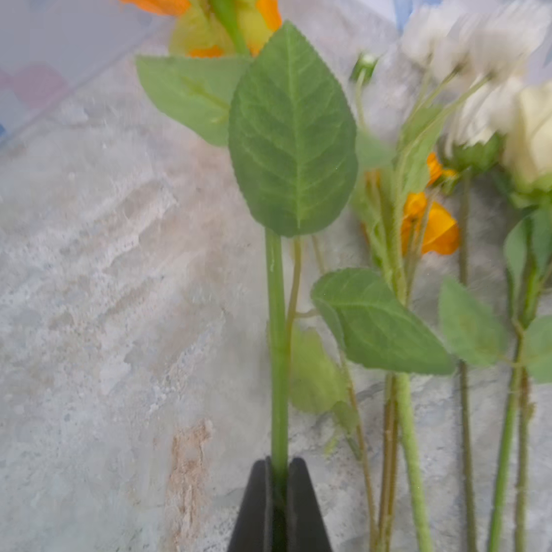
width of the matte serrated leaf at pixel x=292, y=128	4 cm
nearer to lens (the stem at pixel x=401, y=404 / the matte serrated leaf at pixel x=292, y=128)	the matte serrated leaf
Euclidean the matte serrated leaf at pixel x=292, y=128–the stem at pixel x=401, y=404	15 cm
